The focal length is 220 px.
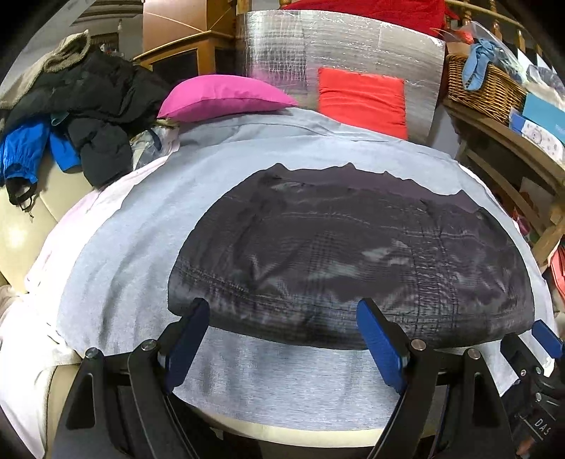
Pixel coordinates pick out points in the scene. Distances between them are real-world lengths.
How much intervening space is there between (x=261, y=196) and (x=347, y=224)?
0.376 ft

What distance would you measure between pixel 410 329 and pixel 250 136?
59.3 centimetres

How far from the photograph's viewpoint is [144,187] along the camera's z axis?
42.2 cm

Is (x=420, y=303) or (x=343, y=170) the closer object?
(x=420, y=303)

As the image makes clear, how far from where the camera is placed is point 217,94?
0.467 m

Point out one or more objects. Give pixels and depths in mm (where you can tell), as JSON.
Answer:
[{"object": "red cushion", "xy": [362, 101], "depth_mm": 713}, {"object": "wicker basket", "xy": [484, 87]}, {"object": "pink cushion", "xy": [226, 97], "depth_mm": 480}, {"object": "silver foil-covered panel", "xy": [339, 46]}, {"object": "dark quilted jacket", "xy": [353, 254], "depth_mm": 204}, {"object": "pale grey sheet", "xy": [117, 254], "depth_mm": 272}]

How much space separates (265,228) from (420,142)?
3.488 feet

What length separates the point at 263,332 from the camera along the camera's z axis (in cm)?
17.3

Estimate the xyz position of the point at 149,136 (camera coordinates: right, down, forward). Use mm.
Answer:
(-416, -329, 530)

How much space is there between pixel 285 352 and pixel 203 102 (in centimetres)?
58.4

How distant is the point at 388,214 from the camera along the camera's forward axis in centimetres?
24.9

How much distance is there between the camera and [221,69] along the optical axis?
736 mm

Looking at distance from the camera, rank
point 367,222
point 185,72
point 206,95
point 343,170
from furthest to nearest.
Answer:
1. point 185,72
2. point 206,95
3. point 343,170
4. point 367,222

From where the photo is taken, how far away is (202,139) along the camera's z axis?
0.571m

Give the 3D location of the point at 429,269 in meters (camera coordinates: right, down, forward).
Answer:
(0.153, 0.030, 0.188)

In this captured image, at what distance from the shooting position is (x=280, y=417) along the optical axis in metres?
0.143

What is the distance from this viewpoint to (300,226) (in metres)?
0.236

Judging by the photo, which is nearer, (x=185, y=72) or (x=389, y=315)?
(x=389, y=315)
